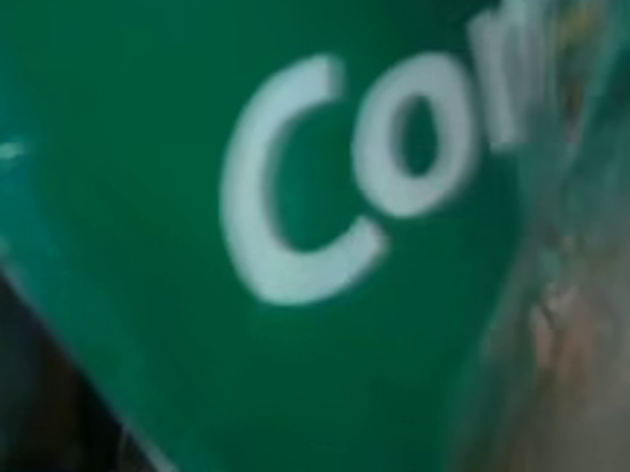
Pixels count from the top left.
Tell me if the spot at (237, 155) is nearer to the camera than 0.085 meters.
yep
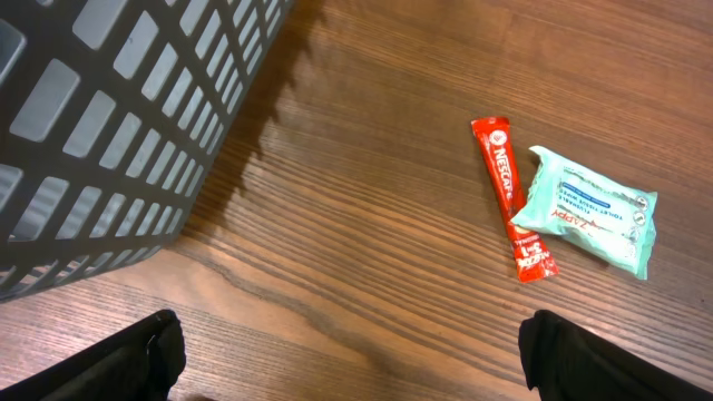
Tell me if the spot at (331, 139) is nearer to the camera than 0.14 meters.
nope
